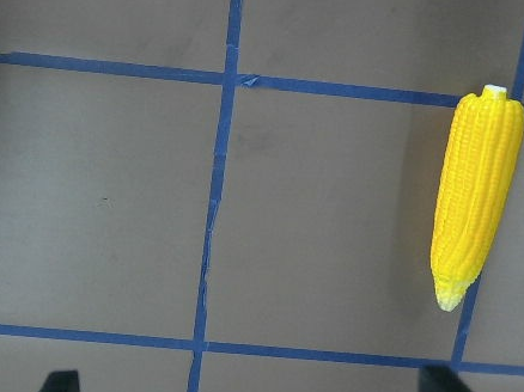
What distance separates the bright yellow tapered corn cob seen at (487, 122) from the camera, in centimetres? Relative to the camera, the bright yellow tapered corn cob seen at (487, 122) sits at a depth of 41.4 cm.
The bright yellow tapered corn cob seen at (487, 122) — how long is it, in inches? A ruler laid along the bright yellow tapered corn cob seen at (487, 122) would read about 7.3 in.
